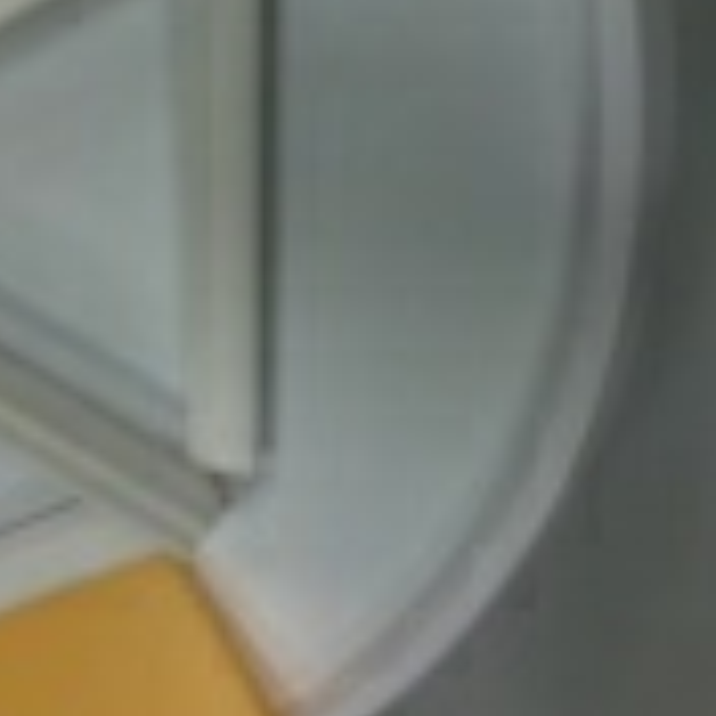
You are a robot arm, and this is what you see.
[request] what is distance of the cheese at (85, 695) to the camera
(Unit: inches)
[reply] Roughly 8.4 in.
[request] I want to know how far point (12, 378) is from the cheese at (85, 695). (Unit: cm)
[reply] Close to 6.8 cm.
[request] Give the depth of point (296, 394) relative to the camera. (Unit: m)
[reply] It's roughly 0.190 m from the lens.
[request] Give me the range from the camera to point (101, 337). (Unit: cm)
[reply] Approximately 18.5 cm.
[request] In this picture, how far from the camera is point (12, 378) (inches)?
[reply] Roughly 6.8 in from the viewpoint.
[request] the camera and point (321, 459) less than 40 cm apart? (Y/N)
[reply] Y
